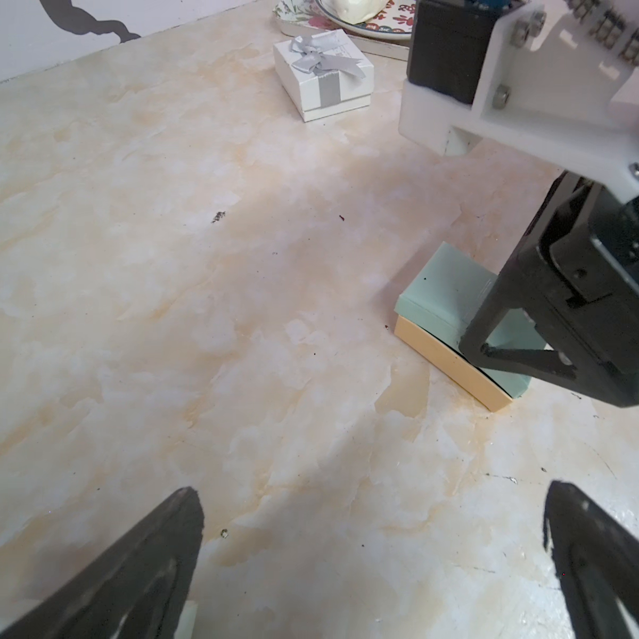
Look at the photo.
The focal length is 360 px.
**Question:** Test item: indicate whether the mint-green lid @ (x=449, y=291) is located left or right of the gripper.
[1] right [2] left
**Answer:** 1

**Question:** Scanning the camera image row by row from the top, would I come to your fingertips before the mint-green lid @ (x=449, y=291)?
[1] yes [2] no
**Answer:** 2

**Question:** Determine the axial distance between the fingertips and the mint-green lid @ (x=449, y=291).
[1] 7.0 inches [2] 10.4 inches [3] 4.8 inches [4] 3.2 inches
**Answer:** 3

